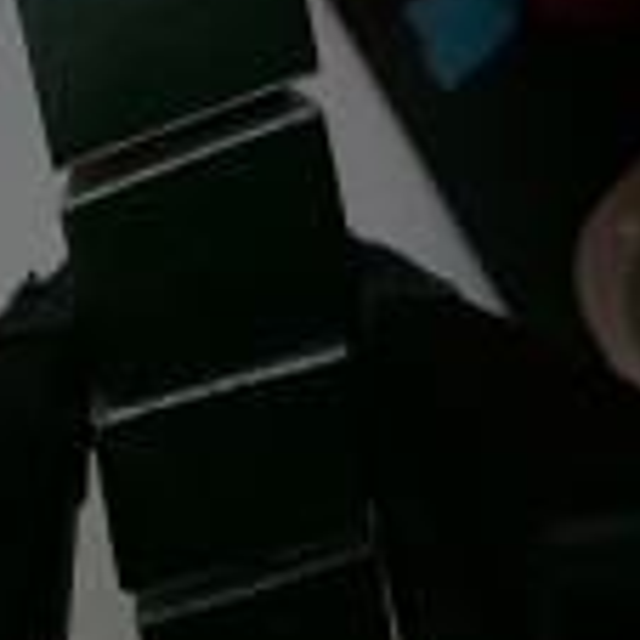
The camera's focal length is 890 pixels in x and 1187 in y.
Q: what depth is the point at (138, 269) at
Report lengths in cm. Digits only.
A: 11.1
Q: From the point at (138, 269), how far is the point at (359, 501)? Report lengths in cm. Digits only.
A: 3.6
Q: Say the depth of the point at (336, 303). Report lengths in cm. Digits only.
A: 11.6
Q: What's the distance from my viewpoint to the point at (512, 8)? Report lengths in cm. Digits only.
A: 25.5
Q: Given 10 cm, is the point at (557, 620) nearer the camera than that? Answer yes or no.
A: yes
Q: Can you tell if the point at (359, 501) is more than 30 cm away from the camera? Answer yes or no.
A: no
